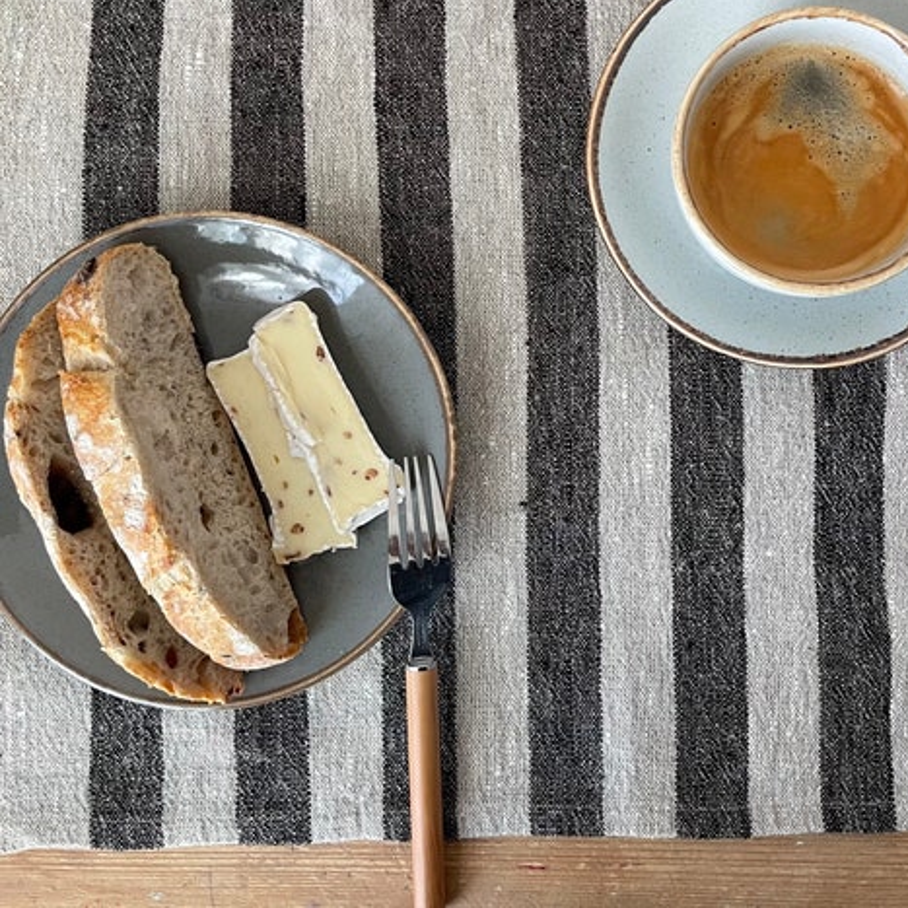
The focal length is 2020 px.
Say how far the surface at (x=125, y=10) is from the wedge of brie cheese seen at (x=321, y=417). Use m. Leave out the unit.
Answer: 0.174
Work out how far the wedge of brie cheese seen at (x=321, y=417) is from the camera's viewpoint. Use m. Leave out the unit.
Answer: 0.733
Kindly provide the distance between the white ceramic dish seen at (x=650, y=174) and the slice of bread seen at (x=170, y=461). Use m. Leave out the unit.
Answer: 0.201
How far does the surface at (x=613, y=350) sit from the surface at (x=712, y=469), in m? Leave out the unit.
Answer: 0.058
